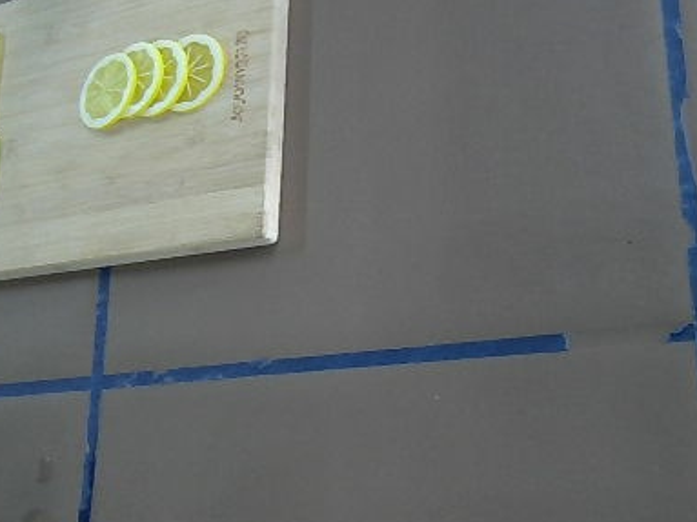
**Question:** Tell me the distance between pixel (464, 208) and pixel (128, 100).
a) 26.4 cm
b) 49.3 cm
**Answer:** a)

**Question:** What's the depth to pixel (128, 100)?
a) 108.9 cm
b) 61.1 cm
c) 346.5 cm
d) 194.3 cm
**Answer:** b)

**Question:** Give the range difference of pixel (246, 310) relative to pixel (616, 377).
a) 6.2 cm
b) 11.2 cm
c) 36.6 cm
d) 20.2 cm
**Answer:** b)

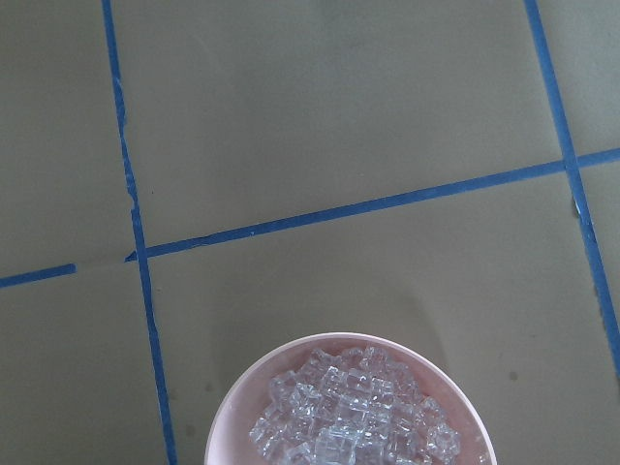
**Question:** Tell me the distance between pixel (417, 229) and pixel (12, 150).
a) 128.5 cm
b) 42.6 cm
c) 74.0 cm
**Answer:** b)

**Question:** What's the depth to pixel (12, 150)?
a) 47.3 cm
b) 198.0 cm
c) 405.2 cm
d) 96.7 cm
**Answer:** a)

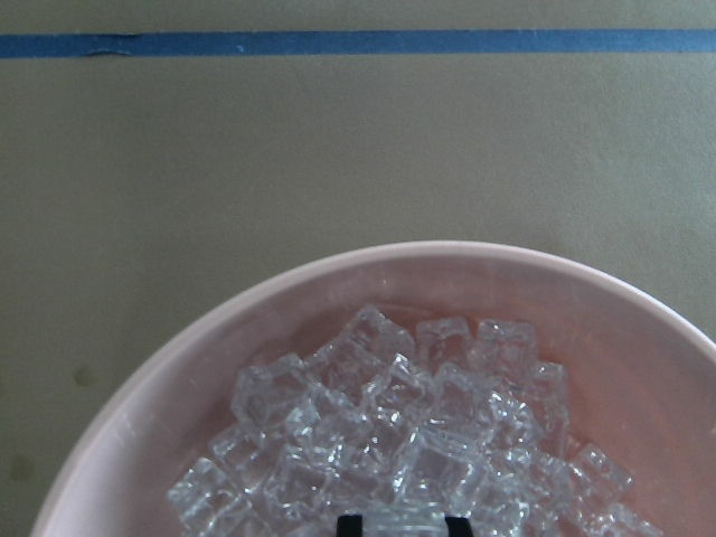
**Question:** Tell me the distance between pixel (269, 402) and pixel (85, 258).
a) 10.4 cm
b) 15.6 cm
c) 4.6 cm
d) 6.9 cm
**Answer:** a)

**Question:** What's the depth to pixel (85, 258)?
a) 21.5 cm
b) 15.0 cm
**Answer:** a)

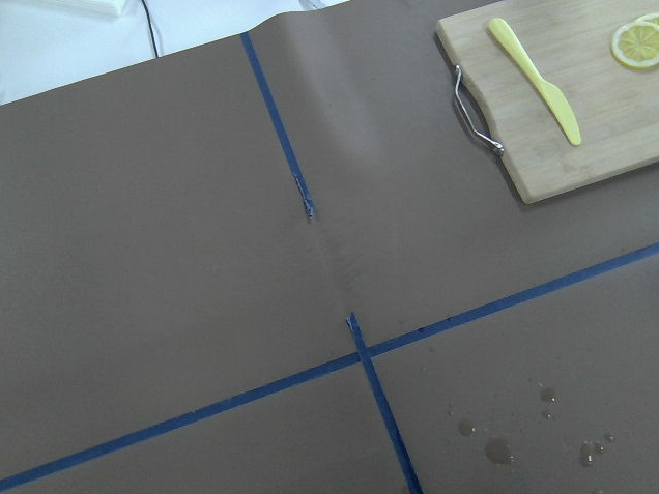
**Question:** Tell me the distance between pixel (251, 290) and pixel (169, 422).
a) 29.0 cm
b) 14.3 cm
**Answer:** b)

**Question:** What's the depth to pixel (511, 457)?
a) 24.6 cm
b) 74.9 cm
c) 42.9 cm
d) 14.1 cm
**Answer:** c)

